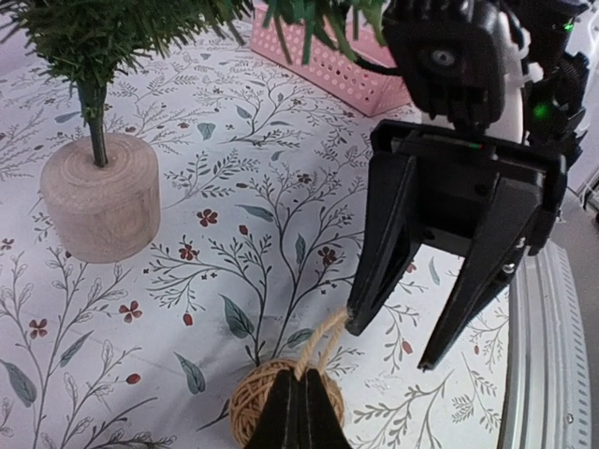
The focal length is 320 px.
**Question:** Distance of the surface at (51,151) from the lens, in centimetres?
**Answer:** Somewhere near 23.3 cm.

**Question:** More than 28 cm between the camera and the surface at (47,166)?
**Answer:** nope

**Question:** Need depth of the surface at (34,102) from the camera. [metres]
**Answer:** I'd say 0.272 m.

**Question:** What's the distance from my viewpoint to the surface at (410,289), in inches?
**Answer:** I'd say 9.5 in.

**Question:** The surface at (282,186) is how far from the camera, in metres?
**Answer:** Close to 0.282 m.

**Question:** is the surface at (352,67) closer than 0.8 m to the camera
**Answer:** yep

